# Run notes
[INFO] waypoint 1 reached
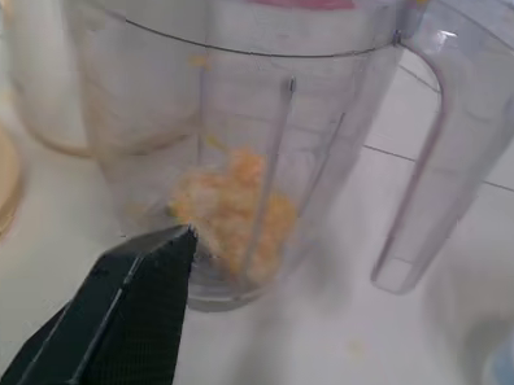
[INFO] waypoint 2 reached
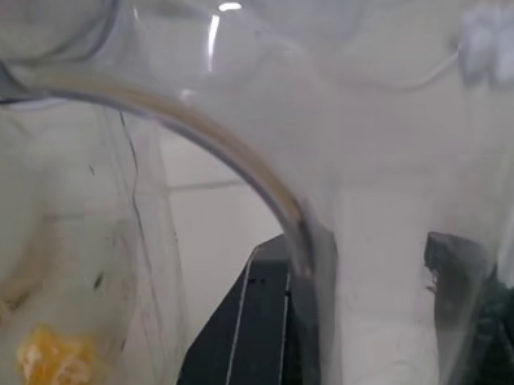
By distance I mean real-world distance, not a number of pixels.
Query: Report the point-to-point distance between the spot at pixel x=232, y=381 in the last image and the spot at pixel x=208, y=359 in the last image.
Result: 0.5 cm.
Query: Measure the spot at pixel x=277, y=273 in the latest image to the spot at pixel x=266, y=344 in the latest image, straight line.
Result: 1.2 cm.
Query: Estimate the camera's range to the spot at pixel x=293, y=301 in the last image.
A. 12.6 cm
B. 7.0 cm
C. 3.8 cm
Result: B
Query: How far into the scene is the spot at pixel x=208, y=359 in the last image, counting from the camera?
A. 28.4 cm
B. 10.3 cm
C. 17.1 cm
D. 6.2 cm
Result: D
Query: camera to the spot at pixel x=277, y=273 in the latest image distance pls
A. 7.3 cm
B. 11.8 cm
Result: A
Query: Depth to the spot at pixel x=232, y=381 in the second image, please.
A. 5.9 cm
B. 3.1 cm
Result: A
